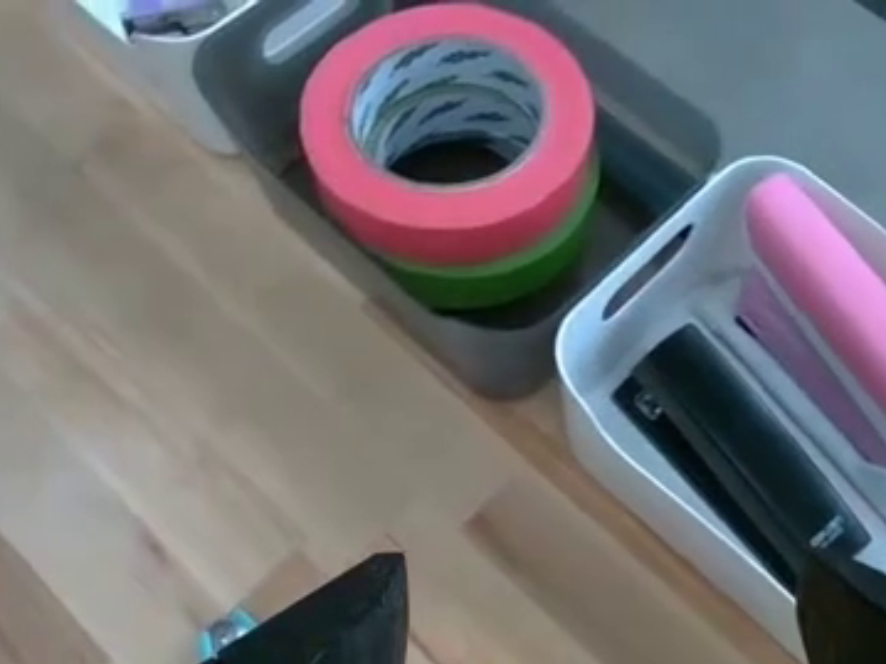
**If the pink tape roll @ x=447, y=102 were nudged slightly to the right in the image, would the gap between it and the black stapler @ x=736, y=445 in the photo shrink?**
yes

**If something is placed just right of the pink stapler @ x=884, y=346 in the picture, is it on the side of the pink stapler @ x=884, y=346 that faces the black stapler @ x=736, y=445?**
no

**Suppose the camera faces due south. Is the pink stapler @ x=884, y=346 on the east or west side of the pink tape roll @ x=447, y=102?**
west

